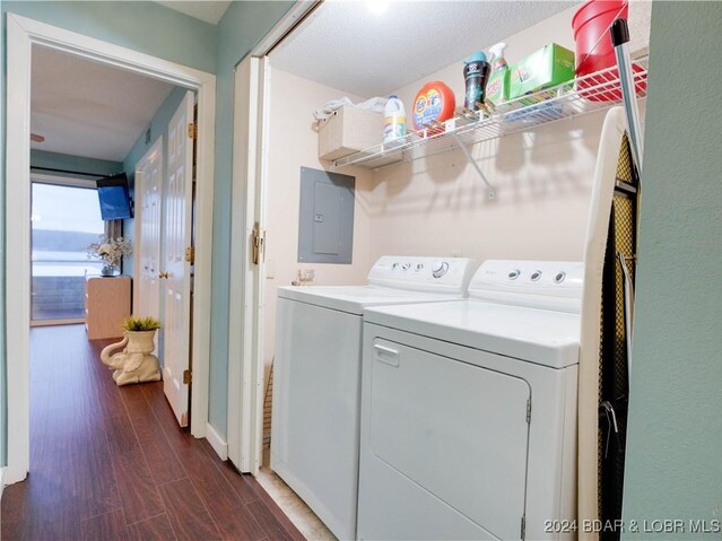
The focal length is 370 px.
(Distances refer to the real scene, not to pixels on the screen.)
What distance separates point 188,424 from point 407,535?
1671 millimetres

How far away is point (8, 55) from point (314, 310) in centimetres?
172

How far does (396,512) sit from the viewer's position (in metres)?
1.15

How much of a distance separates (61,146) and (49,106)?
164 cm

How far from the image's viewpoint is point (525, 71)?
4.56ft

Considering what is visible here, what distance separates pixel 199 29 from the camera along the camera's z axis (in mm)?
2083

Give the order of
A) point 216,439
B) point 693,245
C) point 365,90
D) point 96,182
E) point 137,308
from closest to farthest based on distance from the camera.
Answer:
point 693,245
point 216,439
point 365,90
point 137,308
point 96,182

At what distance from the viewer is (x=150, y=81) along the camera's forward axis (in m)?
2.90

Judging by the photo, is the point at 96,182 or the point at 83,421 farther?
the point at 96,182

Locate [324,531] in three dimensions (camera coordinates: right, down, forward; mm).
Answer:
(-145, 1050, 1492)

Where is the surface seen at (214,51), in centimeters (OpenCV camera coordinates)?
(-84, -126, 213)

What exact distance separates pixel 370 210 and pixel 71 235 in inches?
208

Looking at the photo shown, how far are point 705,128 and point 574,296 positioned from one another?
0.88 meters

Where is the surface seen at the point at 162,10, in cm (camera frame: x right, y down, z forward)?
(-105, -138, 196)

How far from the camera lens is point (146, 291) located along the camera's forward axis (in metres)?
3.74

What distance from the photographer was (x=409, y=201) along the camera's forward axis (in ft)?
7.66

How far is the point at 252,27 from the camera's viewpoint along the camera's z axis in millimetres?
1755

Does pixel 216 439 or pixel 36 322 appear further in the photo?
pixel 36 322

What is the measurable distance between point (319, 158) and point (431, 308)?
150cm

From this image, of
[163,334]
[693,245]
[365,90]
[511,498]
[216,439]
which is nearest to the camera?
[693,245]

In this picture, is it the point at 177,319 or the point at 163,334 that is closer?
the point at 177,319

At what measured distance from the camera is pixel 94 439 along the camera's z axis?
2100 mm

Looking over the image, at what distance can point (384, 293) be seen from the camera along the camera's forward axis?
6.16 feet
